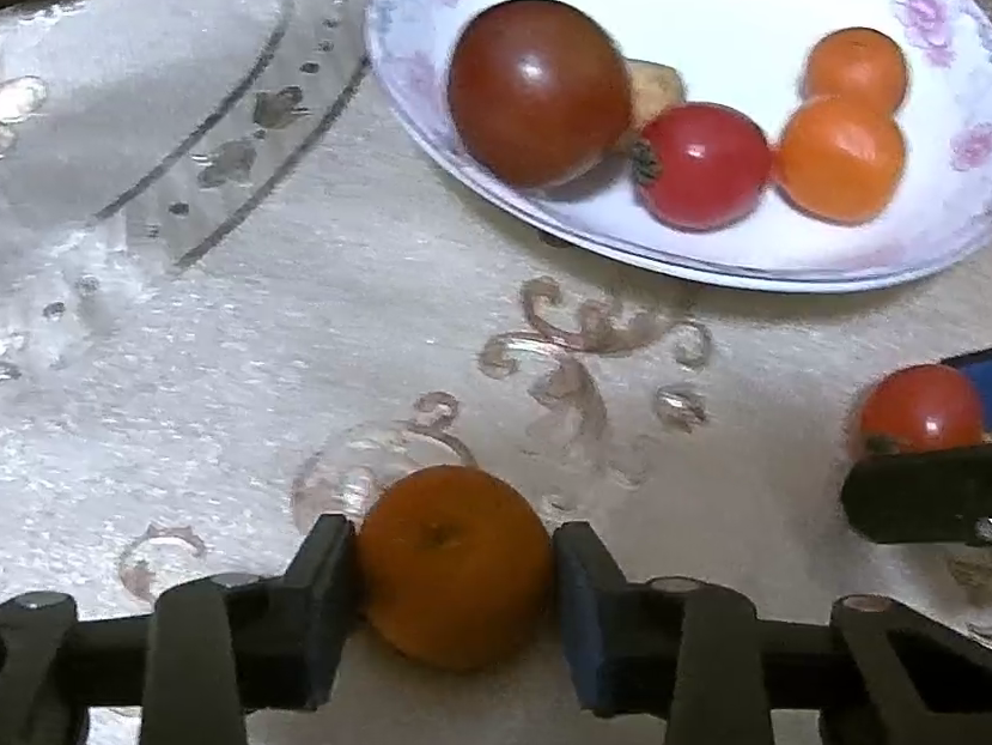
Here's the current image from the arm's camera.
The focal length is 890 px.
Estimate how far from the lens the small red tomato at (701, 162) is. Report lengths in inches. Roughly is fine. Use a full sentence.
From where the picture was taken, the small red tomato at (701, 162) is about 7 inches away.
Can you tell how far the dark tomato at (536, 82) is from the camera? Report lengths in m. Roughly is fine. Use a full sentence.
From the viewpoint of this photo, the dark tomato at (536, 82) is 0.18 metres away.
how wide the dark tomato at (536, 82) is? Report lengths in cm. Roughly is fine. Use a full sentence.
From the image, the width of the dark tomato at (536, 82) is estimated at 4 centimetres.
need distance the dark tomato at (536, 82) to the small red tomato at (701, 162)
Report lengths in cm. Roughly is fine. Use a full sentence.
The segment joining the dark tomato at (536, 82) and the small red tomato at (701, 162) has a length of 4 centimetres.
